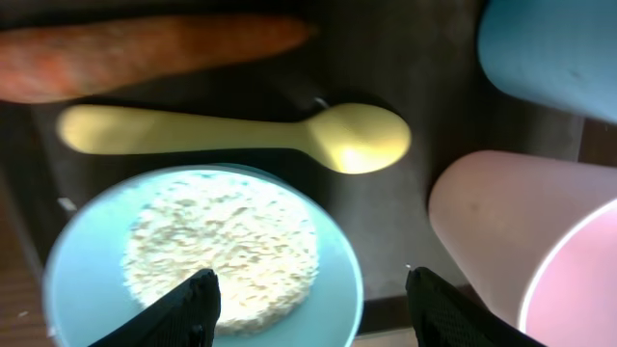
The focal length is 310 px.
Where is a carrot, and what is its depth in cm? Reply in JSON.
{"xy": [71, 62], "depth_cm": 11.7}
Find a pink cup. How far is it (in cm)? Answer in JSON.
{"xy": [523, 207], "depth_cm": 10.3}
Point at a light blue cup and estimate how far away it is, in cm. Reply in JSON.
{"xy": [91, 305], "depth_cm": 12.7}
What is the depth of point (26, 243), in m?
0.152
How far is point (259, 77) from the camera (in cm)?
14.3
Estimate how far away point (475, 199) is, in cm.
12.8
